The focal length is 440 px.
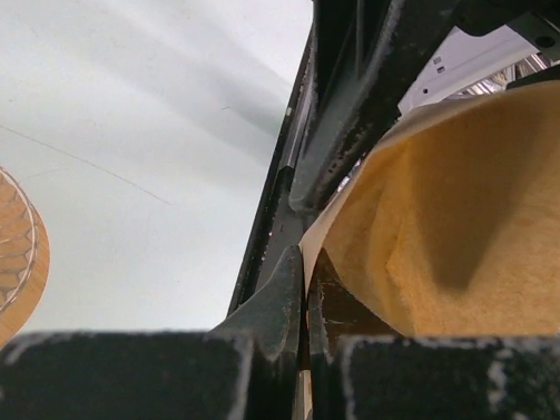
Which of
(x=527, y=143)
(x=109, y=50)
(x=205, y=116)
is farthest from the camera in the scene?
(x=205, y=116)

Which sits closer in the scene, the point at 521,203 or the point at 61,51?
the point at 521,203

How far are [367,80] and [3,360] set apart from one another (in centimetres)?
8.0

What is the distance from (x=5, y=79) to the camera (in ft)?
1.342

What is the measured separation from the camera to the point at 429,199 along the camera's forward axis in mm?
123

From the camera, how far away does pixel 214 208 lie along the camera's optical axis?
1.627 feet

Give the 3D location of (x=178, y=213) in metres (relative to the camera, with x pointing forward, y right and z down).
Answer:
(0.469, -0.106, 0.003)

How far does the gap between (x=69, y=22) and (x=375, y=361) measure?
522 mm

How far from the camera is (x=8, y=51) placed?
1.370ft

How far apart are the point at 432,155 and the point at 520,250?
0.113 feet

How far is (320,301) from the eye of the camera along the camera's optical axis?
0.311 feet

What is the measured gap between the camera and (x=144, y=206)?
0.451 metres

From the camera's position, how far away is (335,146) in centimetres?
10.1

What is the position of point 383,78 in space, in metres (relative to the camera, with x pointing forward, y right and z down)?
(0.091, 0.022, -0.028)

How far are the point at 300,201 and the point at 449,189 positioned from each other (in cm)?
4.3

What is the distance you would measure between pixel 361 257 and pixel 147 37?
46.9 centimetres

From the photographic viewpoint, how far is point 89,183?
426mm

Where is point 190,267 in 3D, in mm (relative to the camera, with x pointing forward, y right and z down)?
(461, -92, 60)

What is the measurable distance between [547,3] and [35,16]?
18.50 inches

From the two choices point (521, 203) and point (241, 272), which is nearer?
point (521, 203)

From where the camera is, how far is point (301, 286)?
0.354 ft

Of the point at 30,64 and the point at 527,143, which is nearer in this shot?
the point at 527,143

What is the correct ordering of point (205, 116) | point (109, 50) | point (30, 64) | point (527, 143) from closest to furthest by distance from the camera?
point (527, 143)
point (30, 64)
point (109, 50)
point (205, 116)
